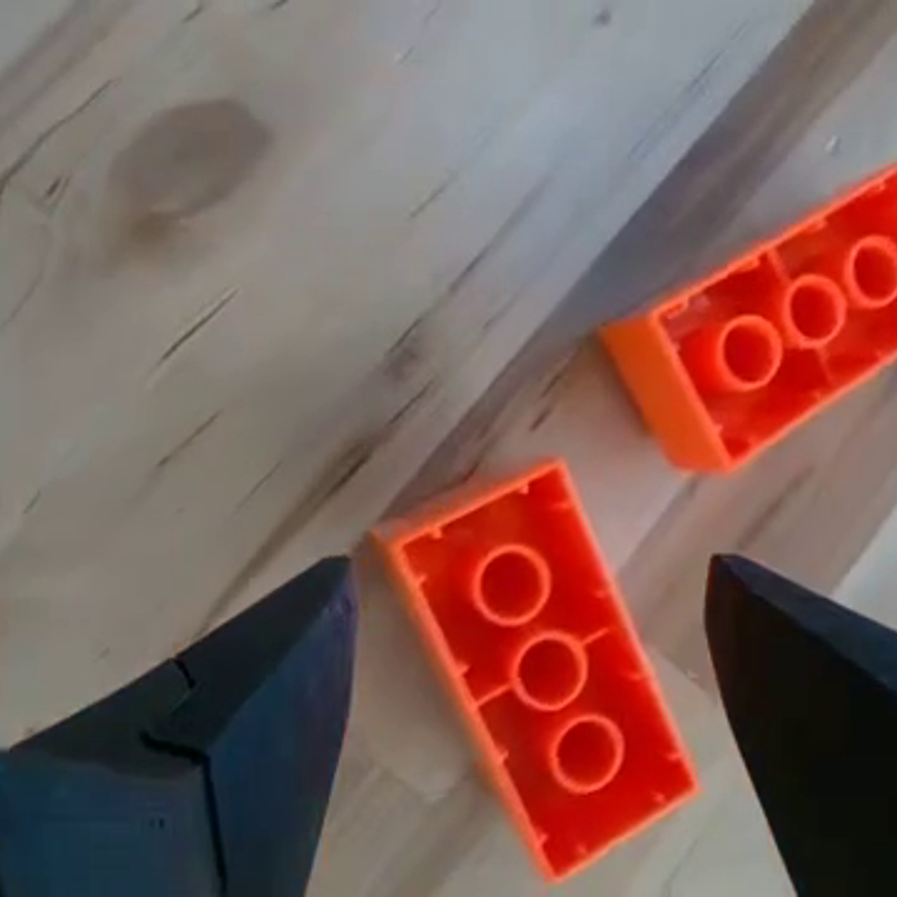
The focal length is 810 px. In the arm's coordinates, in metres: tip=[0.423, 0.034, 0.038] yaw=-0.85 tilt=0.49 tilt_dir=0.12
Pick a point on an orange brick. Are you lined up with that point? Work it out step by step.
Orange brick: pixel (541, 661)
Going straight down, the gripper lands at: (486, 572)
Offset right in the picture: about 0.011 m
Offset up in the picture: about -0.016 m
Picture right, in the arm's axes = (cos(yaw), sin(yaw)) = (cos(-0.85), sin(-0.85)) = (0.660, -0.751)
Picture up, in the arm's axes = (-sin(yaw), cos(yaw)) = (0.751, 0.660)
Move = offset right * picture right + offset up * picture up = 0.011 * (0.660, -0.751) + (-0.016) * (0.751, 0.660) = (-0.005, -0.019) m
Target = tip + move = (0.423, 0.034) + (-0.005, -0.019) = (0.418, 0.015) m
Distance to move = sqrt((-0.005)^2 + (-0.019)^2) = 0.01965 m
Lined up (within 0.02 m)? 0.01965 < 0.02, so yes
